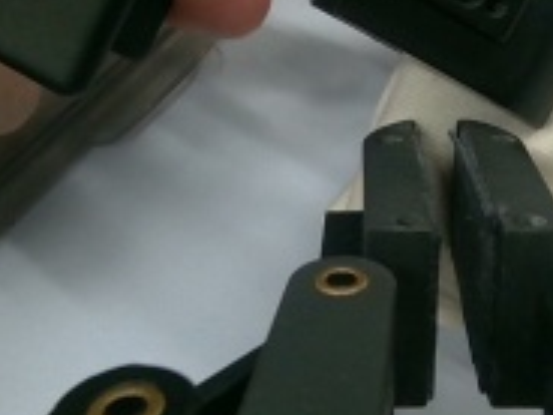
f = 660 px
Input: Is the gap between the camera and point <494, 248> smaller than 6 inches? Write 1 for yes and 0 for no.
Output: 1
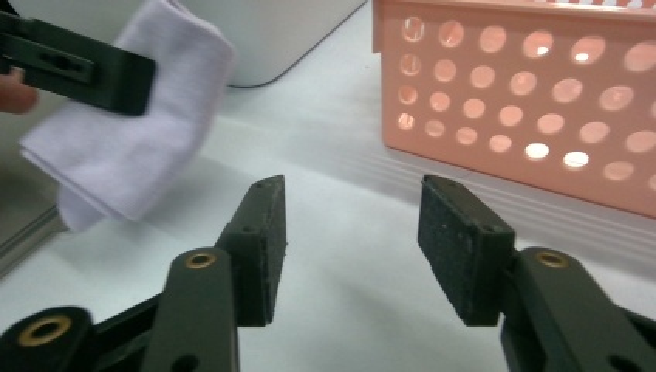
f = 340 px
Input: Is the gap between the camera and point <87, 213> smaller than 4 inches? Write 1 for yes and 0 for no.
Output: 0
